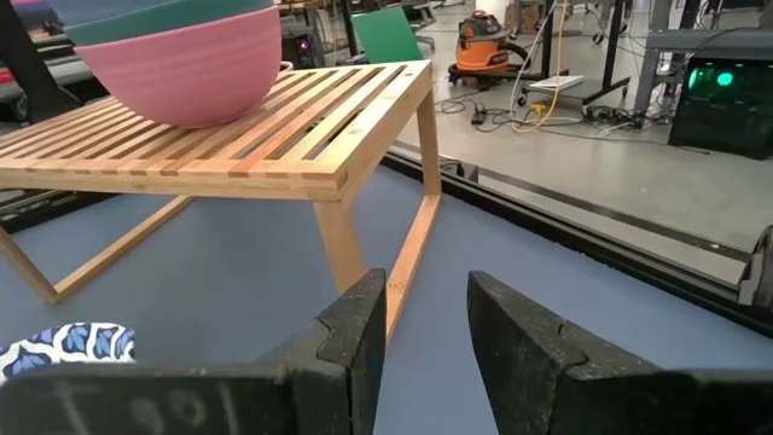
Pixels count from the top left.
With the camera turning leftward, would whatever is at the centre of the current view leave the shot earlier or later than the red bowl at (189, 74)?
earlier
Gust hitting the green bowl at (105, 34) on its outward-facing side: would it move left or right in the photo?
right
